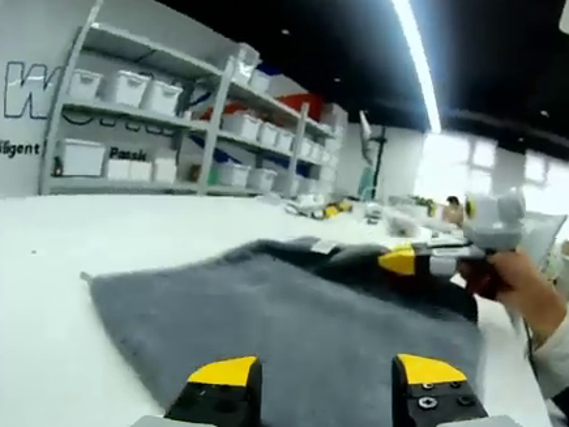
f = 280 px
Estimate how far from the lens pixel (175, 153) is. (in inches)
104.3 in.

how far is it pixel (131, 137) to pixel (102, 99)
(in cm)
72.2 cm.

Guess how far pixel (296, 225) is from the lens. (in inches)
34.3 in.

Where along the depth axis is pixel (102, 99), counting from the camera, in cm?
168.8 cm.

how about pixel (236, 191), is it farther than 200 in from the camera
Nope.

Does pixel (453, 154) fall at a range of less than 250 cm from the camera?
Nope.

